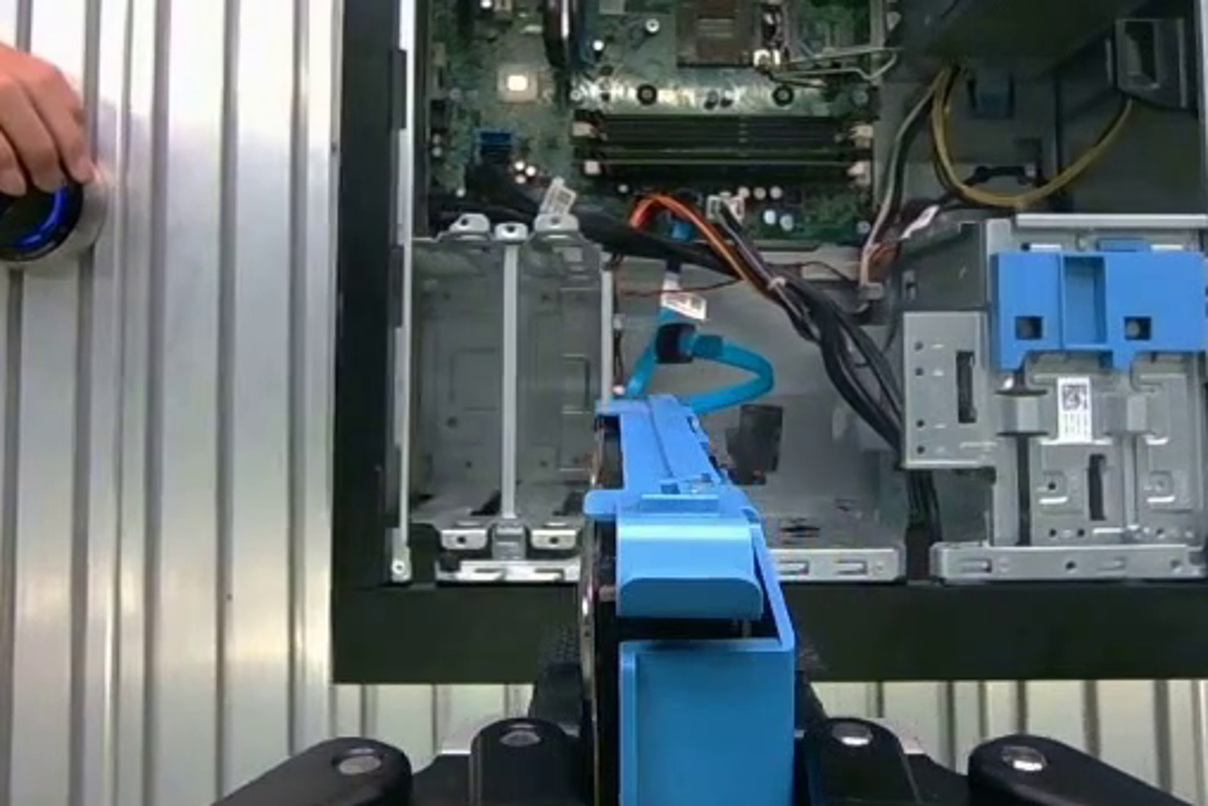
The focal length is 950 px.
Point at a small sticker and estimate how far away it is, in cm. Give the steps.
Position in the image: (1076, 393)
Edges: (1074, 379), (1074, 443)
Size in the image = 443 - 379 = 64 px
Physical size ≈ 2.5 cm
Distance = focal length × physical size / size in the image = 950 × 2.5 / 64 = 37.1 cm
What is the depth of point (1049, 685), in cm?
52.0
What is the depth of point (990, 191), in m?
0.52
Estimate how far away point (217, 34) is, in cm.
53.9
